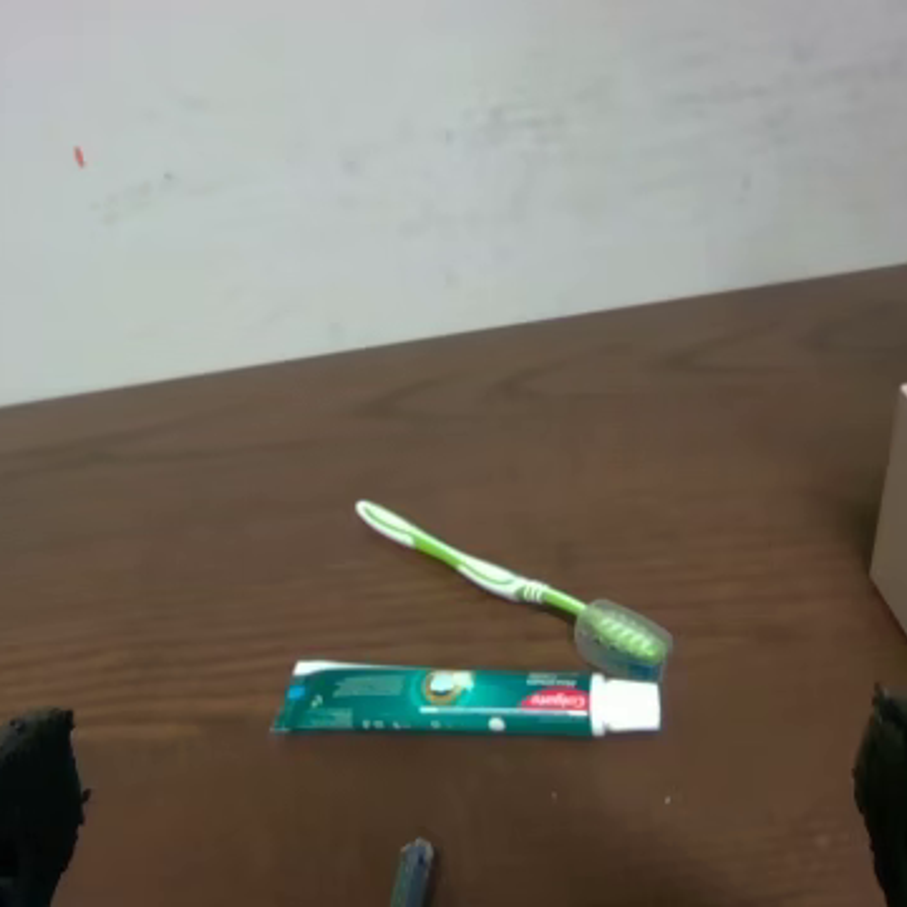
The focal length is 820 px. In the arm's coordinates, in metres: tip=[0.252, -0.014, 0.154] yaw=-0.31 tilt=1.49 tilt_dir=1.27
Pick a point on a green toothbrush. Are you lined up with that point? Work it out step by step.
Green toothbrush: at (623, 641)
Spot straight below the gripper: below the image
Error right in the image: about 0.047 m
Error up in the image: about 0.163 m
Image right, in the arm's axes = (cos(yaw), sin(yaw)) = (cos(-0.31), sin(-0.31)) = (0.952, -0.305)
Image up, in the arm's axes = (-sin(yaw), cos(yaw)) = (0.305, 0.952)
Move = error right * image right + error up * image up = 0.047 * (0.952, -0.305) + 0.163 * (0.305, 0.952) = (0.094, 0.141) m
New position = tip + move = (0.252, -0.014) + (0.094, 0.141) = (0.346, 0.127) m
Length of the move = sqrt(0.094^2 + 0.141^2) = 0.169 m
Lined up (within 0.02 m)? 0.169 >= 0.02, so no
